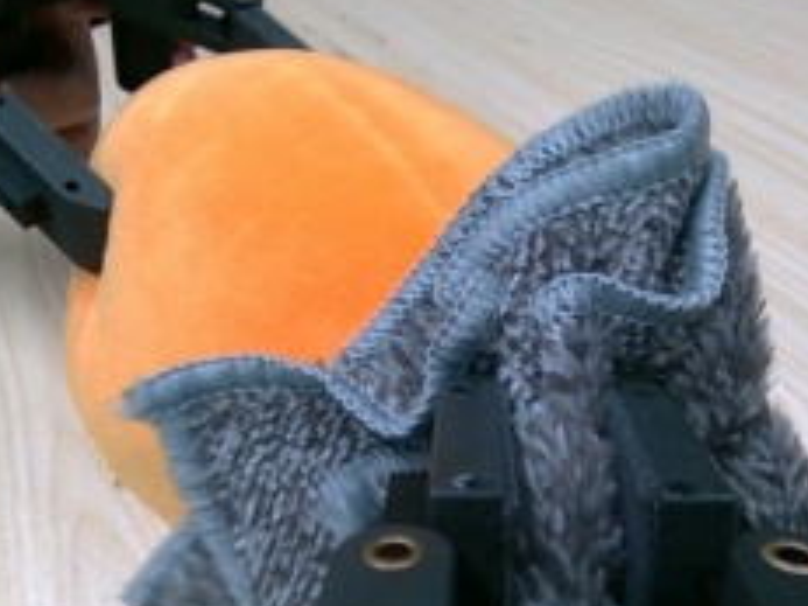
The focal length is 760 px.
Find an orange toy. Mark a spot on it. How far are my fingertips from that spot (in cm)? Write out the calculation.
Where the fingertips would meet: at (531, 419), depth ≈ 11.2 cm
Orange toy: at (288, 169), depth ≈ 14.1 cm
Ahead = object depth − fingertip depth = 14.1 − 11.2 = 2.9 cm
Right of the fingertips ≈ -4.3 cm
Down from the fingertips ≈ -4.4 cm
Distance = √(ahead² + right² + down²) = √(2.9² + (-4.3)² + (-4.4)²) = 6.8 cm
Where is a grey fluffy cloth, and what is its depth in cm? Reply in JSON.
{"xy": [582, 285], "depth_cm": 9.1}
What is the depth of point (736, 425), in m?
0.096
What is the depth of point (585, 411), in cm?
8.7
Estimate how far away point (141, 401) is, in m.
0.093
